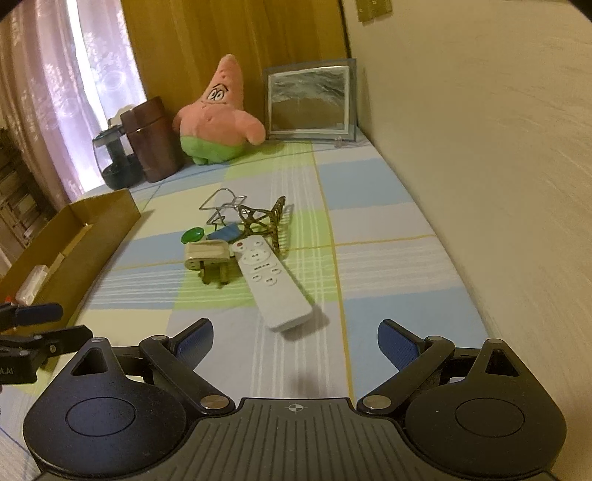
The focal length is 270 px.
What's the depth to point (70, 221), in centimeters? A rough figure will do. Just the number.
46
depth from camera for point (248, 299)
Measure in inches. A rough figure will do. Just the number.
10
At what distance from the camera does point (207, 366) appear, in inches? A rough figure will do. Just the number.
8
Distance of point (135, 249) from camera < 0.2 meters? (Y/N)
N
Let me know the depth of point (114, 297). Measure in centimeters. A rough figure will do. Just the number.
30
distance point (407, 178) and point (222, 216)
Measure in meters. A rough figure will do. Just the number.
0.27
